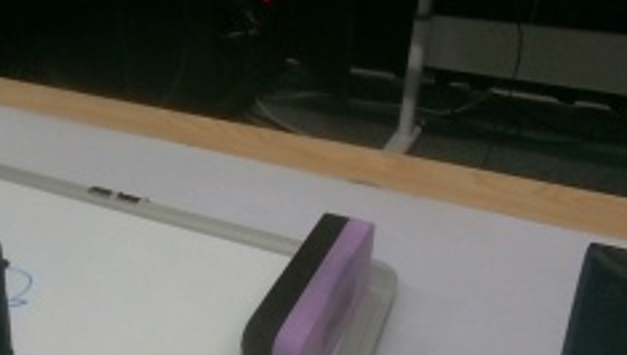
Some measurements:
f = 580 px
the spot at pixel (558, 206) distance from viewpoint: 495 mm
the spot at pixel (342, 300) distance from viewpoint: 296 mm
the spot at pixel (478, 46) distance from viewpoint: 1773 mm
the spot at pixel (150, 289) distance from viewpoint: 335 mm
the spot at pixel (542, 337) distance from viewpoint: 338 mm
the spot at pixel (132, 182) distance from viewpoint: 456 mm
